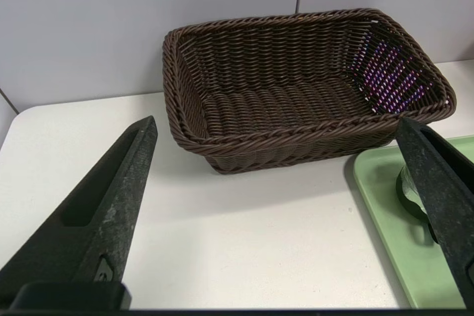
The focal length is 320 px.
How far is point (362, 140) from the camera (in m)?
0.36
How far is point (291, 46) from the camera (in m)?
0.44
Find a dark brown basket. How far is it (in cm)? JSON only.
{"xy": [299, 137], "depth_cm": 29.5}
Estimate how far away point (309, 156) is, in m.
0.38
